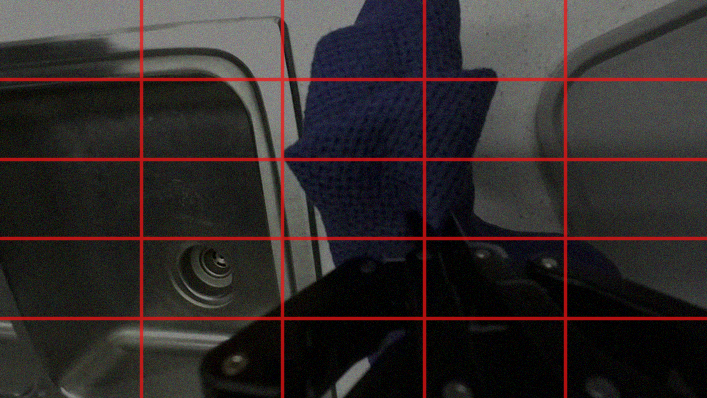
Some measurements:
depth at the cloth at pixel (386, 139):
141 millimetres
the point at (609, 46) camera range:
278 millimetres
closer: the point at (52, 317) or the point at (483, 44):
the point at (483, 44)
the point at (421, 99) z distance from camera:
139 millimetres
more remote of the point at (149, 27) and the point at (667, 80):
the point at (149, 27)
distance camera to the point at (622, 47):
283 millimetres
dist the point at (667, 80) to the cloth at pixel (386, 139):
271 millimetres
